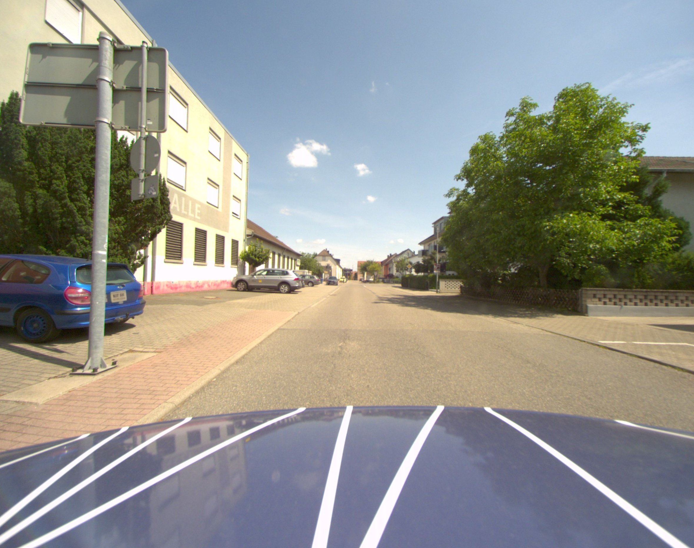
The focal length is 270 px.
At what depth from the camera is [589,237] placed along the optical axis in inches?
359

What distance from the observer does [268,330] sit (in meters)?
7.09

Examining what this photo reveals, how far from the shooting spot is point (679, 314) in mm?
9532

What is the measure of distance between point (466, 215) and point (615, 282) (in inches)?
262

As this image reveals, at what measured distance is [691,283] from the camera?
9.74 metres

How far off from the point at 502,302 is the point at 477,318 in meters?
6.37

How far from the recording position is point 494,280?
1710 cm

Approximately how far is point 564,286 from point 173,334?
16.2 m

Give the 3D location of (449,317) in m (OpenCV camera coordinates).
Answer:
(3.77, 1.61, 9.87)

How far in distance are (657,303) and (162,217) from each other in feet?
57.3

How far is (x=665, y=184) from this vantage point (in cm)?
1272

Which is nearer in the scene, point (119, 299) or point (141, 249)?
point (119, 299)

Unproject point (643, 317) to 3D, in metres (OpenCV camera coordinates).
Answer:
(10.63, 1.56, 9.53)

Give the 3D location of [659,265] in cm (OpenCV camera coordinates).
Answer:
(1179, -34, 1002)

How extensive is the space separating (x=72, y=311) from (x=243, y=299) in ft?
30.3

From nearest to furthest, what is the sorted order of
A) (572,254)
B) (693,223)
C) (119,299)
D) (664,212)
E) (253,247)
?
(119,299) → (572,254) → (664,212) → (693,223) → (253,247)

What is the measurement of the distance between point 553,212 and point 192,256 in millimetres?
17881

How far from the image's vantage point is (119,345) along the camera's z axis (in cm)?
519

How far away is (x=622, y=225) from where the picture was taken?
1106 cm

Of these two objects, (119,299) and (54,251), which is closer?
(119,299)

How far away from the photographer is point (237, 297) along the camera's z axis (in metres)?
14.7

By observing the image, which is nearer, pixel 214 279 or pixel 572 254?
pixel 572 254

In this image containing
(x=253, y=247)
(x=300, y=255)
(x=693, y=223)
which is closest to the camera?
(x=693, y=223)
